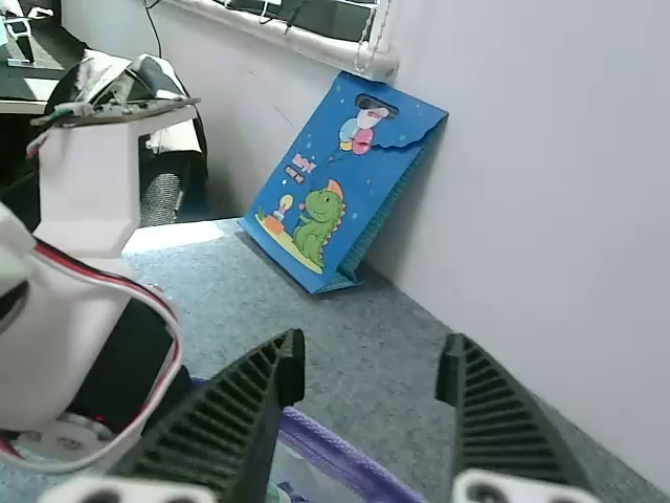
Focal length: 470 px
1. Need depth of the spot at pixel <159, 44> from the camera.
approx. 115.4 cm
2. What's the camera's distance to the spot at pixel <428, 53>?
approx. 55.5 cm
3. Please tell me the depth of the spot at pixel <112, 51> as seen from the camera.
approx. 143.3 cm
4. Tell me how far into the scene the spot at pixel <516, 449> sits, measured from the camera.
approx. 8.3 cm
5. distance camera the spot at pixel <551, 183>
approx. 46.3 cm
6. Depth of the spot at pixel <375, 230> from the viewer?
approx. 56.9 cm
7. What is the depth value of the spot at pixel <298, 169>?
approx. 63.6 cm
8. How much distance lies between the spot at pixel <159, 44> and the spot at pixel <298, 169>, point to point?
approx. 75.8 cm
